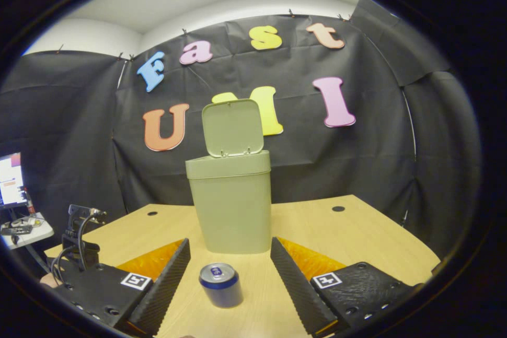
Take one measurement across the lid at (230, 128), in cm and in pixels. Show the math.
True span ≈ 19.1 cm
Endpoints: (203, 132), (261, 124)
Span in pixels = sqrt((261 - 203)^2 + (132 - 124)^2) = 59 px
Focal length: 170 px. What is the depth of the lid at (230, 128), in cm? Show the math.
Distance from the camera = focal length * true span / span in pixels = 170 * 19.1 / 59 = 55.0 cm
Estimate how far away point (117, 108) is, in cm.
93.1
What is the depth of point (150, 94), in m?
0.928
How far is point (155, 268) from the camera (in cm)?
8.8
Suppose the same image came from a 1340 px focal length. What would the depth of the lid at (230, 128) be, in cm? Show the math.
Distance from the camera = focal length * true span / span in pixels = 1340 * 19.1 / 59 = 433.8 cm
